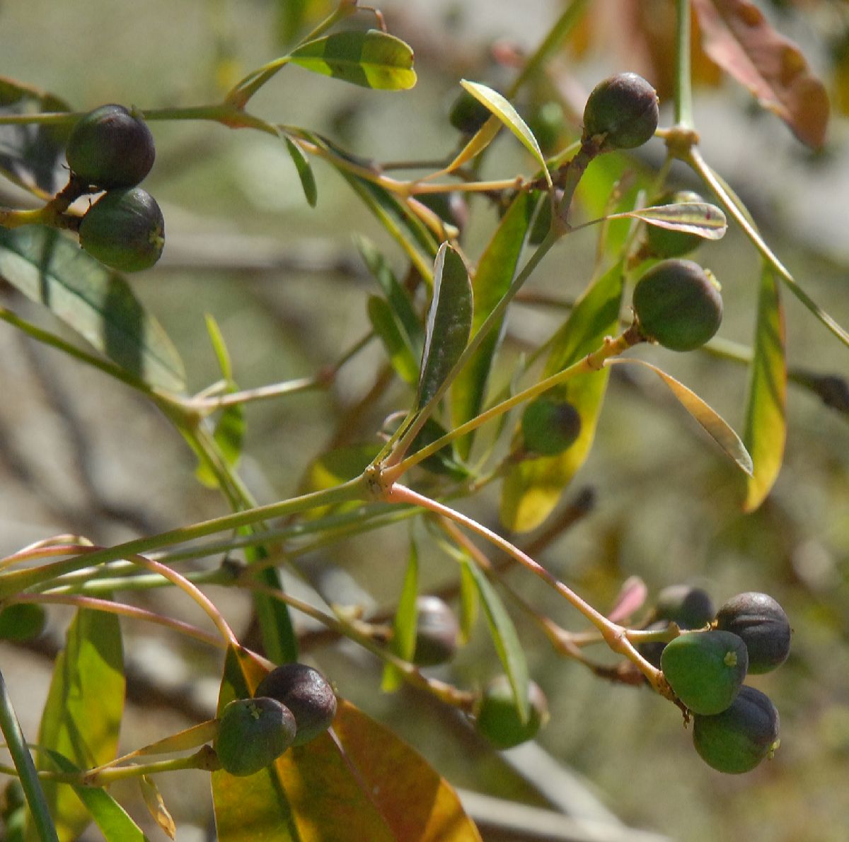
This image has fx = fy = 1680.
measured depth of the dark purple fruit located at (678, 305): 172 millimetres.
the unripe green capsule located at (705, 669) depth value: 161 millimetres.
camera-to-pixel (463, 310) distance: 164 millimetres.
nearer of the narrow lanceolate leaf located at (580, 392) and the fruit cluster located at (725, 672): The fruit cluster.
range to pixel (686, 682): 162 millimetres.
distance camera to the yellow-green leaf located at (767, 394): 207 millimetres.
